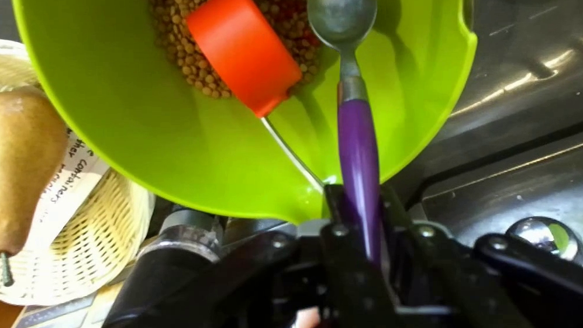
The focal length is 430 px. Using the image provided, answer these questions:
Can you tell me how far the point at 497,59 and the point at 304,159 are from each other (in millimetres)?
134

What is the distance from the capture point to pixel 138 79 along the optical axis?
236 millimetres

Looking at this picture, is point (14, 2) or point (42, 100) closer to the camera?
point (14, 2)

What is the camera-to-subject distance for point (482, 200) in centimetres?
25.7

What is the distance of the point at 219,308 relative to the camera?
9.2 centimetres

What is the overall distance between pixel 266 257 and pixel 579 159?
219 mm

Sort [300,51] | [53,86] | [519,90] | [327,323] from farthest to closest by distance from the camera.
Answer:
[519,90]
[300,51]
[53,86]
[327,323]

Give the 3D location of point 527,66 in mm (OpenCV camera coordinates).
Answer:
(145, -60, 268)

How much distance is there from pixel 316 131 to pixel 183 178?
8.2cm

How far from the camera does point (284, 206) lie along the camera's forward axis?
23.0cm

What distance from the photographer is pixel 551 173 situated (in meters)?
0.249

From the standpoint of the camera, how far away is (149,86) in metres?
0.241

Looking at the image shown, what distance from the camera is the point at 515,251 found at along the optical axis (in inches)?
4.60

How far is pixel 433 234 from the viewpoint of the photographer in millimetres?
126

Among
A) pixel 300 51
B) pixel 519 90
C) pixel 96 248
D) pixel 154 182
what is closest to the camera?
pixel 154 182

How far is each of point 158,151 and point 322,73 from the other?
0.106 meters

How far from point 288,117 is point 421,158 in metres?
0.109

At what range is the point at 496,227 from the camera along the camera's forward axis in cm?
23.9

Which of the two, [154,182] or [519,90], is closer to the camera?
[154,182]

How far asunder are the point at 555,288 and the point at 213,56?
16.1 cm

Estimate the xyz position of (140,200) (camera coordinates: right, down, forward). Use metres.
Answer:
(-0.099, 0.024, 0.278)

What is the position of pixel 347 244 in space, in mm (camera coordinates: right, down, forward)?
(16, 22, 119)

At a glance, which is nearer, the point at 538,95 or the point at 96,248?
the point at 538,95
